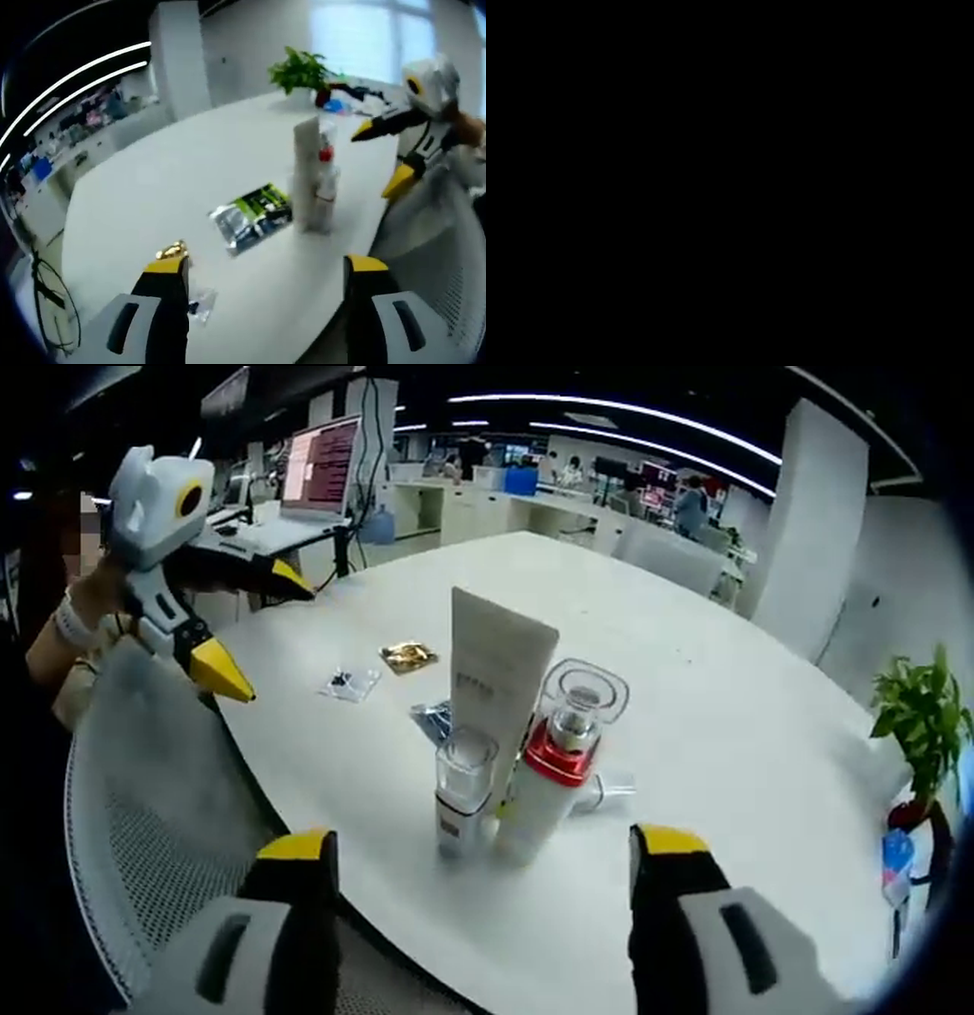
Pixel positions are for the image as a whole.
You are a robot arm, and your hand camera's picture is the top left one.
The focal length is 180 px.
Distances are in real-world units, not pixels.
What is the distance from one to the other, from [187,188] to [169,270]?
1.206ft

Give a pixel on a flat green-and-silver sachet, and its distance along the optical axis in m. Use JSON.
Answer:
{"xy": [254, 215], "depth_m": 0.330}

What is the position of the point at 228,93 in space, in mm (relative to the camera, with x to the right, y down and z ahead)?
(-312, -1650, 3026)

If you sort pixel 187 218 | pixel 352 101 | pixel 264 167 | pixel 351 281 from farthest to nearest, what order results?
pixel 352 101
pixel 264 167
pixel 187 218
pixel 351 281

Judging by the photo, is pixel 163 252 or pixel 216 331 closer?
pixel 216 331

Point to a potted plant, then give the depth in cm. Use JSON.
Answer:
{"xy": [299, 73], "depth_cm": 79.6}

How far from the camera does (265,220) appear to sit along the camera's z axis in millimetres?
316

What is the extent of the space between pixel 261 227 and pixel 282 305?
0.466 feet

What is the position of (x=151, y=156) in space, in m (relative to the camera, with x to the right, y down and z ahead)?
(-0.388, -0.107, 0.669)

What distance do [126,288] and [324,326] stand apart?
32.4 centimetres

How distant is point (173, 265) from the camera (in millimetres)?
94

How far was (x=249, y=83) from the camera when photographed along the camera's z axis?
8.604 ft

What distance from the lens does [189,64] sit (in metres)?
2.210

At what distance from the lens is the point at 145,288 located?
0.068 m

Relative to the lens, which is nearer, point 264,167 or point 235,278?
point 235,278

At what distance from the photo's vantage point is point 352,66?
1472 millimetres

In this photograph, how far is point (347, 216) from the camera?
0.288 meters

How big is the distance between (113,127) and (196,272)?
1.197 metres

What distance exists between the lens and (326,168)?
227 mm
